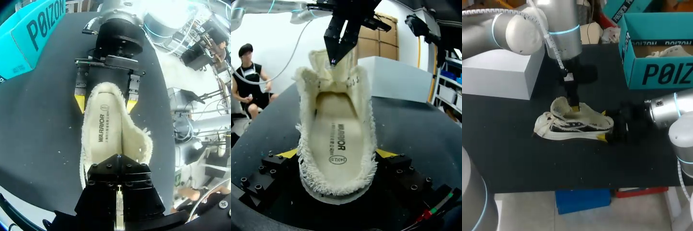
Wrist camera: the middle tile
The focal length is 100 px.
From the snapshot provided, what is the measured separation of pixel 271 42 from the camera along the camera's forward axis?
3.161 feet

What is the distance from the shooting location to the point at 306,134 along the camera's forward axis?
0.083 metres

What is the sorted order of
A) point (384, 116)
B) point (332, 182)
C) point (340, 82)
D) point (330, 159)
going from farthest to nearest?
point (384, 116) > point (340, 82) > point (330, 159) > point (332, 182)

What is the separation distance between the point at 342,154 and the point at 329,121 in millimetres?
60

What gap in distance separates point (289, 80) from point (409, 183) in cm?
172.6

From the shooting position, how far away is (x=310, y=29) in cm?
103.2

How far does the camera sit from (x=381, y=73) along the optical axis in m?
0.316

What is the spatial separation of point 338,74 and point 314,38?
148.0 cm

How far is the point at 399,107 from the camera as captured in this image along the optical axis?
0.285 metres

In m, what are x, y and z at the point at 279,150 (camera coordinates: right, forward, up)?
(-0.094, 0.116, -0.051)

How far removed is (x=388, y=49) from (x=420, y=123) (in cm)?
155.0

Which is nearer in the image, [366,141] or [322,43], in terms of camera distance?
[366,141]

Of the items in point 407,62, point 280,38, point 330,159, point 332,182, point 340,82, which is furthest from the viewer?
point 407,62

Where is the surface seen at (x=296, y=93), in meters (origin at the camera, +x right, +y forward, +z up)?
(-0.187, 0.344, 0.083)

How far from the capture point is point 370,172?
2.89 inches

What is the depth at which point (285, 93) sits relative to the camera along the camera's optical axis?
13.76 inches

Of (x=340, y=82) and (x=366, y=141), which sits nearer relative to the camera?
(x=366, y=141)

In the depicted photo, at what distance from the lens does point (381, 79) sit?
32.7 centimetres

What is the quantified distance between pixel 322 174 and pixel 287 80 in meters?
1.688

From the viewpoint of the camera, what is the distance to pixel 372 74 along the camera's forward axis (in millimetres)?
331

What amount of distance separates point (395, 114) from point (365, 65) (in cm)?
27.8

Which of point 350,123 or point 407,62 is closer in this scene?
point 350,123

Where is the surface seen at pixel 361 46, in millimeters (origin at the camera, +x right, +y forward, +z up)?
(242, 1188, 967)
